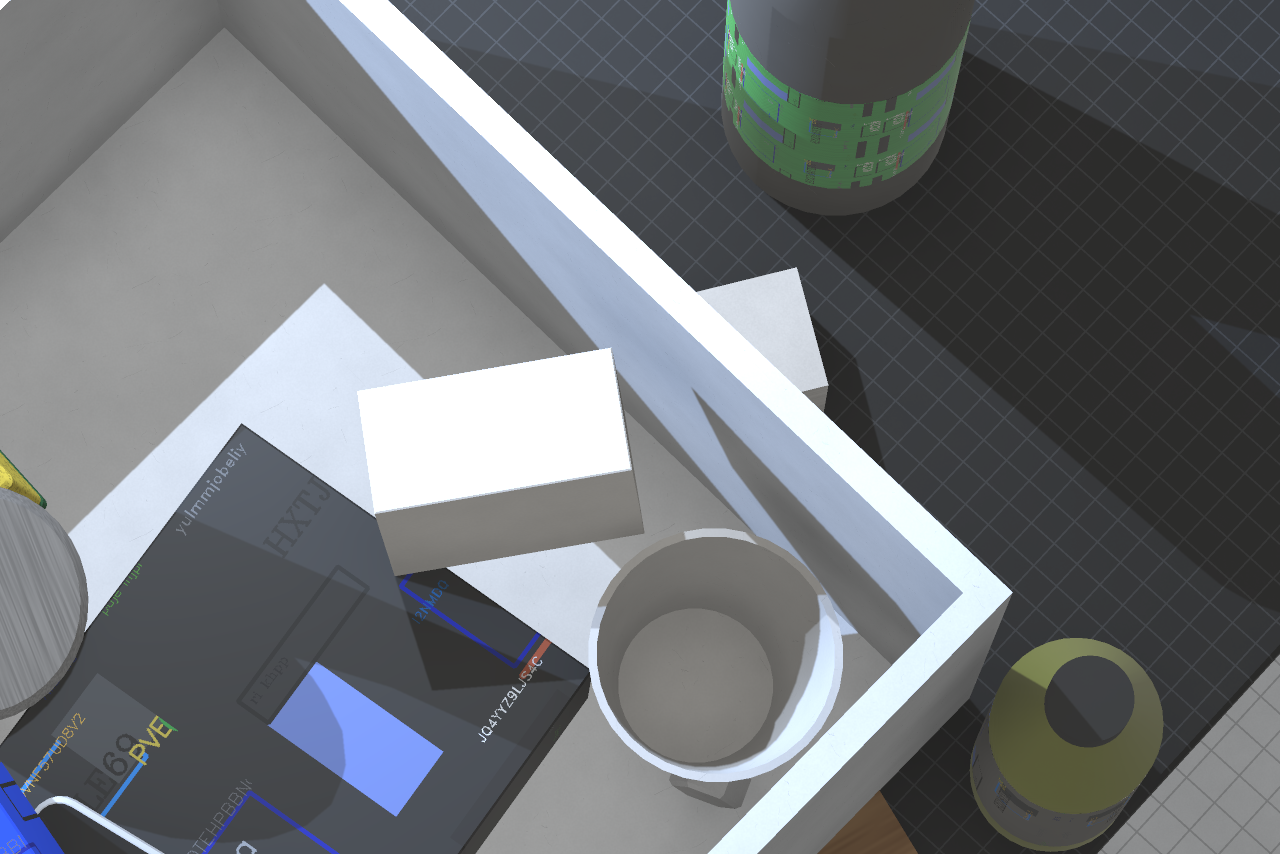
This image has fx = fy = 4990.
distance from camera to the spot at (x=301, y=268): 1.92 m
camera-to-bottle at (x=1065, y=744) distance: 1.73 m
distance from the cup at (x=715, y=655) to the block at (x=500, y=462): 0.16 m
